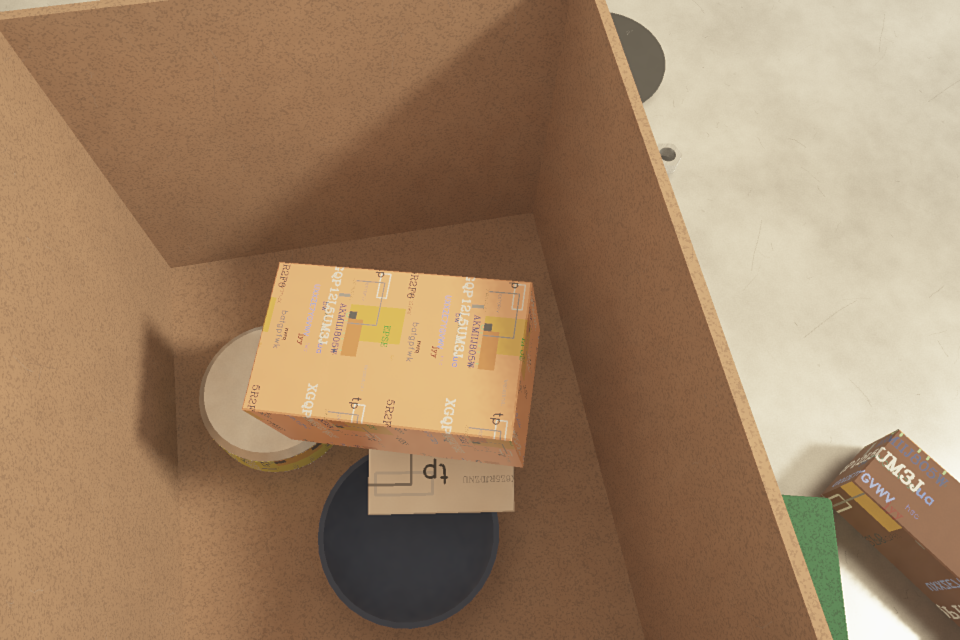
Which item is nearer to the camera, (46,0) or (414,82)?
(414,82)

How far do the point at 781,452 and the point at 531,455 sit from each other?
15.8cm

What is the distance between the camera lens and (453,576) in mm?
430

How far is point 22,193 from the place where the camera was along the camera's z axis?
1.034 ft

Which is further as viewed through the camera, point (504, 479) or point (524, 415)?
point (504, 479)

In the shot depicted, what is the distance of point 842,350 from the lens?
506mm

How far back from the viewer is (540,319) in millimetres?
505

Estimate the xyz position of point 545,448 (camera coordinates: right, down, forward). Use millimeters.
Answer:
(40, 79, 469)

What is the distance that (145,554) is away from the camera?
383 millimetres

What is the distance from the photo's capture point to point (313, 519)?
44.7cm

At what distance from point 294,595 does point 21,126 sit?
276mm

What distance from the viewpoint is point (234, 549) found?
0.439m

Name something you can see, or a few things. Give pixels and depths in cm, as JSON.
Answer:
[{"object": "bowl", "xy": [402, 556], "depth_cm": 43.7}]

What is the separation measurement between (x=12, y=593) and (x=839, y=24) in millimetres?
676

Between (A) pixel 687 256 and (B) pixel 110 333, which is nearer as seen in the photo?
(A) pixel 687 256

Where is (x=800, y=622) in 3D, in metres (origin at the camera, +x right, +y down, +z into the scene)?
(0.099, 0.094, 0.235)

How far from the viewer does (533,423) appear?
0.476m

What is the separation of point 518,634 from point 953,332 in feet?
1.162
